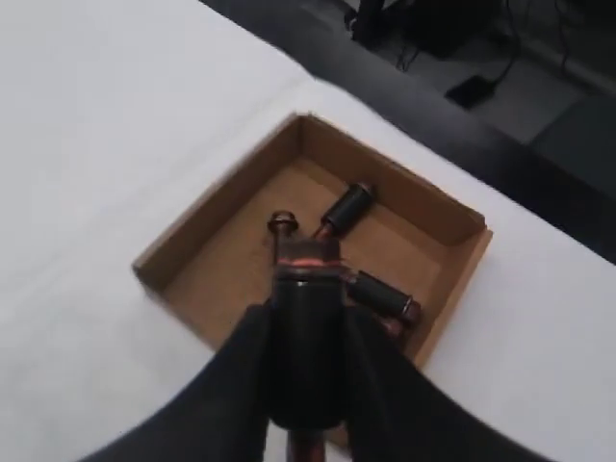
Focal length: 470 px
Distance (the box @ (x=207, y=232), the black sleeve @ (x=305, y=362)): 0.209 m
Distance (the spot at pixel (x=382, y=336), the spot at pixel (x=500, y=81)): 1.599 m
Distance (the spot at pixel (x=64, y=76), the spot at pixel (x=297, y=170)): 0.202 m
